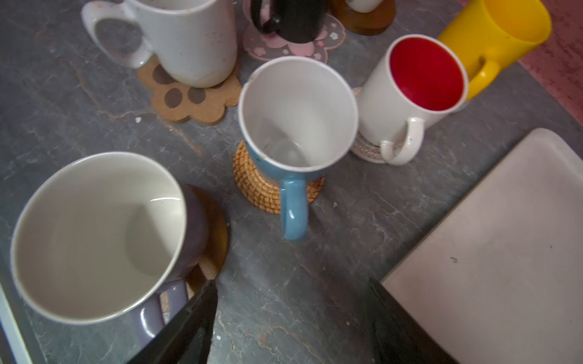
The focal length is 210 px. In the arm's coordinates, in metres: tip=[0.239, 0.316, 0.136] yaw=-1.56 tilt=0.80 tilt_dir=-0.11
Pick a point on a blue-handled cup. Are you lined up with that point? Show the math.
Blue-handled cup: pixel (298, 111)
Where the gripper would land, going straight down: (271, 270)
Error right in the picture ≈ 0.019 m
Error up in the picture ≈ 0.135 m
Picture right, in the arm's axes = (cos(yaw), sin(yaw)) = (cos(-1.56), sin(-1.56)) = (0.011, -1.000)
Picture up, in the arm's axes = (-sin(yaw), cos(yaw)) = (1.000, 0.011)
Move = error right * picture right + error up * picture up = 0.019 * (0.011, -1.000) + 0.135 * (1.000, 0.011) = (0.135, -0.018) m
Goal = tip + move = (0.239, 0.316) + (0.135, -0.018) = (0.374, 0.298) m
Distance to move = sqrt(0.135^2 + (-0.018)^2) = 0.136 m
Lined up (within 0.02 m)? 0.136 >= 0.02, so no
